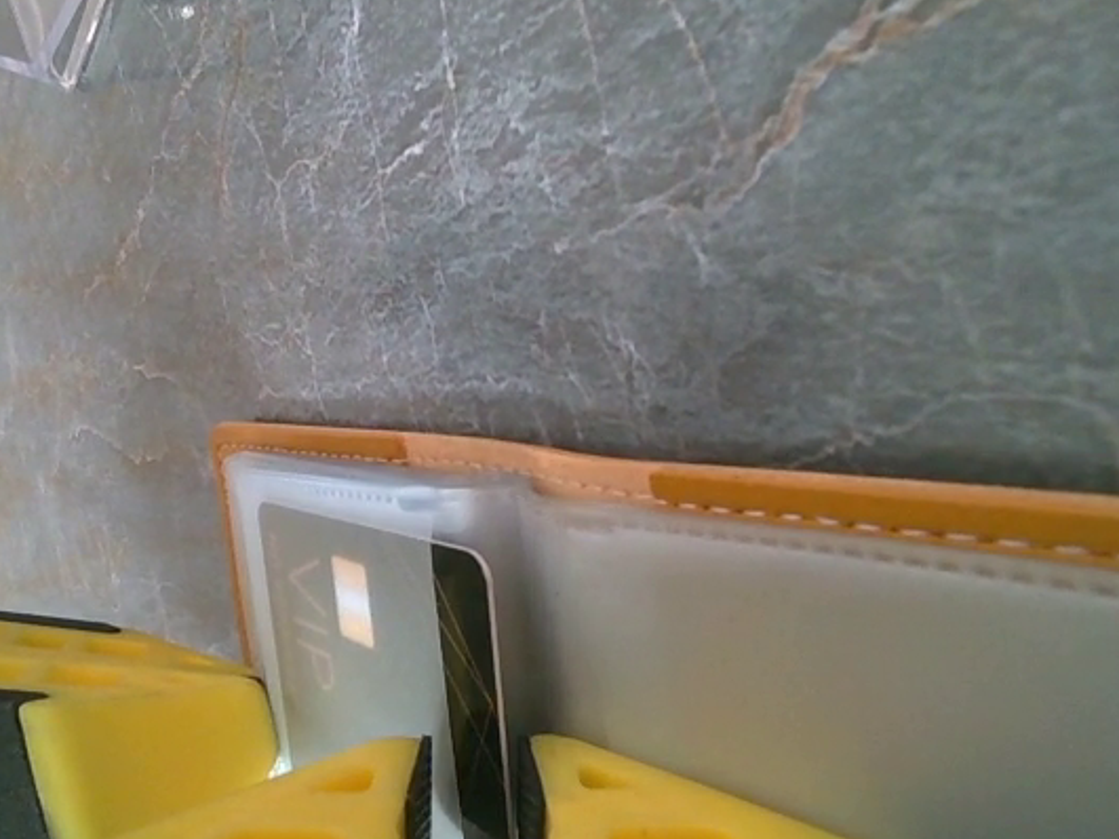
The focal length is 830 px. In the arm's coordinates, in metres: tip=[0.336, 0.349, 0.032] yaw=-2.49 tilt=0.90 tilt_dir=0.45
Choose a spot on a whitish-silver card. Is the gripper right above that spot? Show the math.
Whitish-silver card: pixel (350, 618)
Where the gripper would land: (477, 773)
Error right in the picture: about -0.024 m
Error up in the picture: about 0.010 m
Picture right, in the arm's axes = (cos(yaw), sin(yaw)) = (cos(-2.49), sin(-2.49)) = (-0.795, -0.606)
Picture up, in the arm's axes = (-sin(yaw), cos(yaw)) = (0.606, -0.795)
Move = error right * picture right + error up * picture up = -0.024 * (-0.795, -0.606) + 0.010 * (0.606, -0.795) = (0.025, 0.007) m
New position = tip + move = (0.336, 0.349) + (0.025, 0.007) = (0.361, 0.356) m
Distance to move = sqrt(0.025^2 + 0.007^2) = 0.026 m
Lined up (within 0.02 m)? 0.026 >= 0.02, so no
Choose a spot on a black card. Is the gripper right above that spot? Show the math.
Black card: pixel (470, 660)
Where the gripper would land: (477, 773)
Error right in the picture: about 0.000 m
Error up in the picture: about 0.014 m
Picture right, in the arm's axes = (cos(yaw), sin(yaw)) = (cos(-2.49), sin(-2.49)) = (-0.795, -0.606)
Picture up, in the arm's axes = (-sin(yaw), cos(yaw)) = (0.606, -0.795)
Move = error right * picture right + error up * picture up = 0.000 * (-0.795, -0.606) + 0.014 * (0.606, -0.795) = (0.008, -0.011) m
New position = tip + move = (0.336, 0.349) + (0.008, -0.011) = (0.344, 0.338) m
Distance to move = sqrt(0.008^2 + (-0.011)^2) = 0.014 m
Lined up (within 0.02 m)? 0.014 < 0.02, so yes
